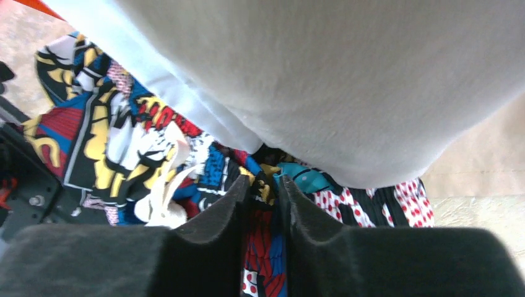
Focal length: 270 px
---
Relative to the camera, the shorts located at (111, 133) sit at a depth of 219 mm.
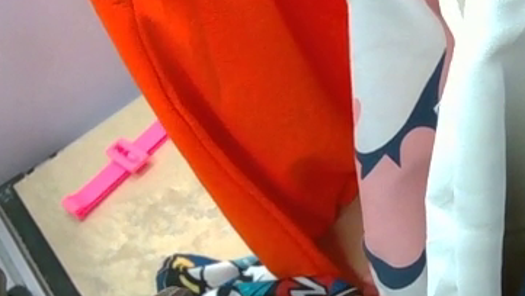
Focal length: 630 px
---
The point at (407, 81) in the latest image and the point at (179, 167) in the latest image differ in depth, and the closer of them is the point at (407, 81) in the latest image.
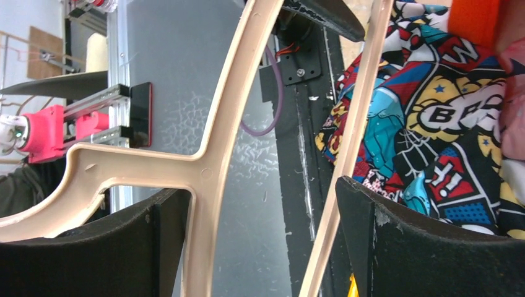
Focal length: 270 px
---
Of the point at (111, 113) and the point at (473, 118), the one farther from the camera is the point at (111, 113).
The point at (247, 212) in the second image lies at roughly 406 mm from the camera.
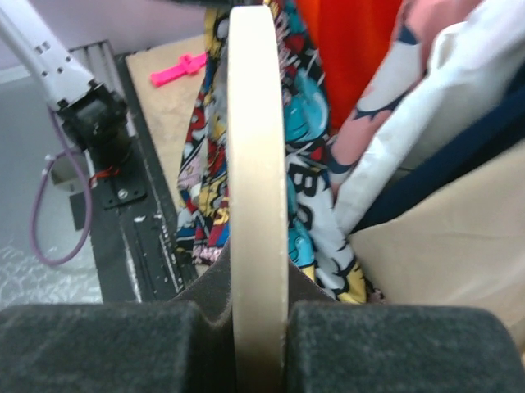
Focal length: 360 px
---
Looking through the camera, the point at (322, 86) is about 358 mm away.
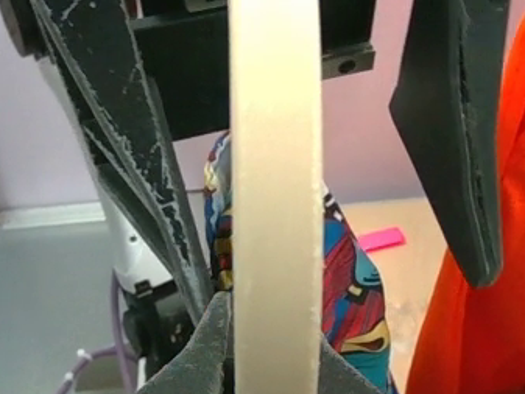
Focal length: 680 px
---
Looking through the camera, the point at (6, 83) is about 767 mm away.
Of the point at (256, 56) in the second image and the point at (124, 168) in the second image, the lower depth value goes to the point at (256, 56) in the second image.
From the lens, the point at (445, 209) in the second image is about 198 mm away.
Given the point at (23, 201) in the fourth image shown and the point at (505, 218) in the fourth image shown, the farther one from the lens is the point at (23, 201) in the fourth image shown.
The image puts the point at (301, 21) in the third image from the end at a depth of 434 mm.
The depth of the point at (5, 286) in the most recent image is 775 mm.
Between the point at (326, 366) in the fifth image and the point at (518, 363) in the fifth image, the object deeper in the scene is the point at (518, 363) in the fifth image.
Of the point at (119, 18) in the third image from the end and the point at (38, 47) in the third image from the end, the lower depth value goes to the point at (119, 18) in the third image from the end.
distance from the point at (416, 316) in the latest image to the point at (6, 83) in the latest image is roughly 520 mm
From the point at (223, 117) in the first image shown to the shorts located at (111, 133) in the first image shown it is 156 mm.
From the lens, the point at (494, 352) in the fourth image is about 31 mm away.
